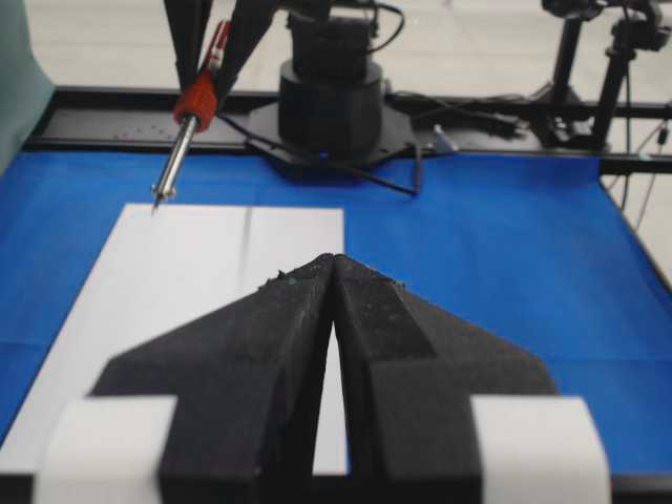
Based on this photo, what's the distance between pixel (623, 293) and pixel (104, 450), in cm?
About 57.1 cm
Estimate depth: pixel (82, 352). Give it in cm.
About 48.0 cm
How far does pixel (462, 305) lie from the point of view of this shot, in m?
About 0.540 m
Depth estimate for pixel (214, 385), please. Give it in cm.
About 6.8 cm
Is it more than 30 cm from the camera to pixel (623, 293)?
Yes
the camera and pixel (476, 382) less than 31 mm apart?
No
